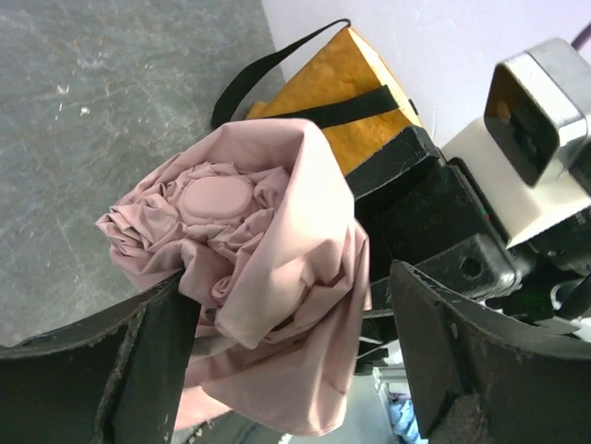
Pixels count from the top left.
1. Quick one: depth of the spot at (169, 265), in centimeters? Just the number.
11.8
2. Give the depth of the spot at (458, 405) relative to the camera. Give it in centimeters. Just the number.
8.4
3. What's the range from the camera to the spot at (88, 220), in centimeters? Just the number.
33.4
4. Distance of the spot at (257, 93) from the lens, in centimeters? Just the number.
65.8
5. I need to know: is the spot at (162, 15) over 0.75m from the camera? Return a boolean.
false
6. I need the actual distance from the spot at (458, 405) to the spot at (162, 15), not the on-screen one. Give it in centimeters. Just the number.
55.8
